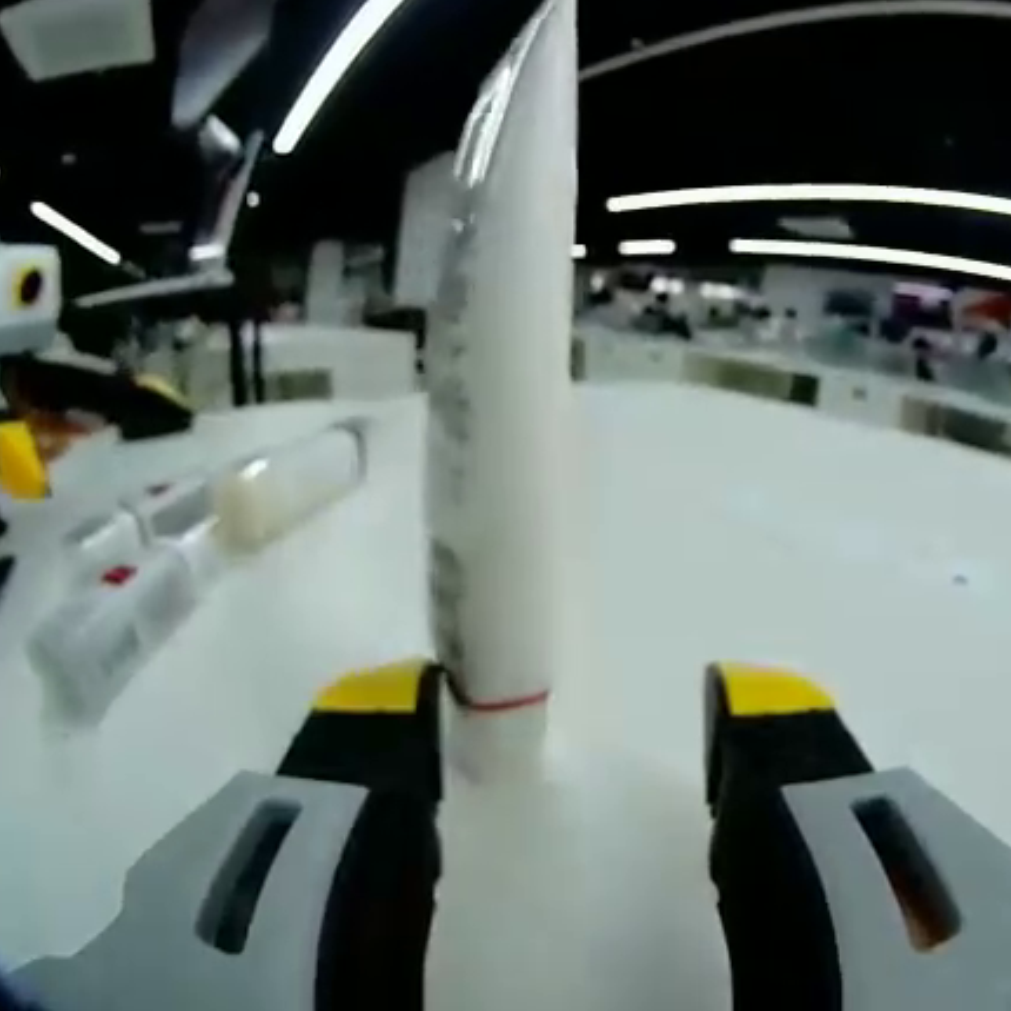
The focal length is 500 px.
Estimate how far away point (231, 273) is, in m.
0.614
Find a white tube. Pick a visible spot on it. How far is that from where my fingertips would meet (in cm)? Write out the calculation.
Where the fingertips would meet: pixel (618, 657), depth ≈ 12.8 cm
White tube: pixel (499, 320), depth ≈ 8.3 cm
Ahead = object depth - fingertip depth = 8.3 - 12.8 = -4.5 cm
Right of the fingertips ≈ -2.5 cm
Down from the fingertips ≈ -7.8 cm
Total distance = √(ahead² + right² + down²) = √((-4.5)² + (-2.5)² + (-7.8)²) = 9.3 cm
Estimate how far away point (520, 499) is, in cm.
9.2
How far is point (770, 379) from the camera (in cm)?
263.5
